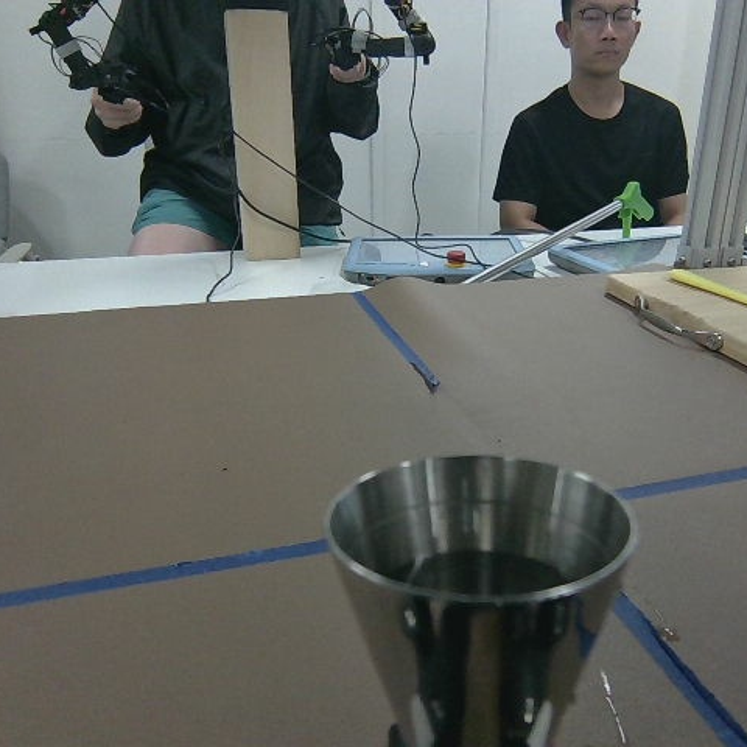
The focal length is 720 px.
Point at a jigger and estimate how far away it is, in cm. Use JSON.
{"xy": [480, 564], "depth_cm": 19.5}
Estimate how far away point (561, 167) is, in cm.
182.1
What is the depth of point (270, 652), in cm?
26.5
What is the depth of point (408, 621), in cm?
15.3
